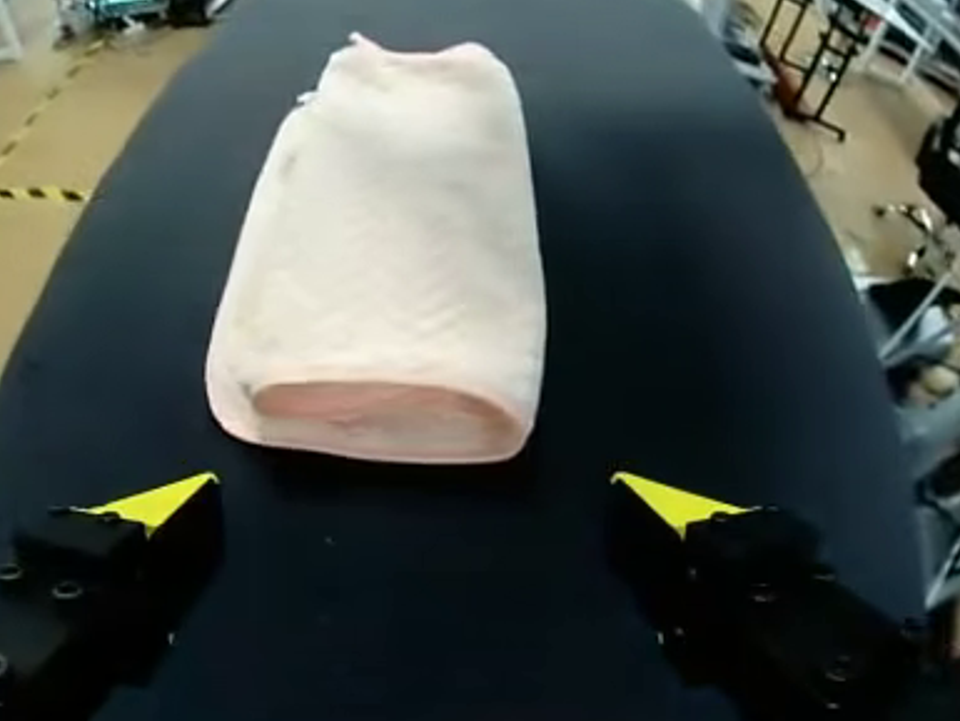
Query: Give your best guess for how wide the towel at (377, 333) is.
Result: 205mm.
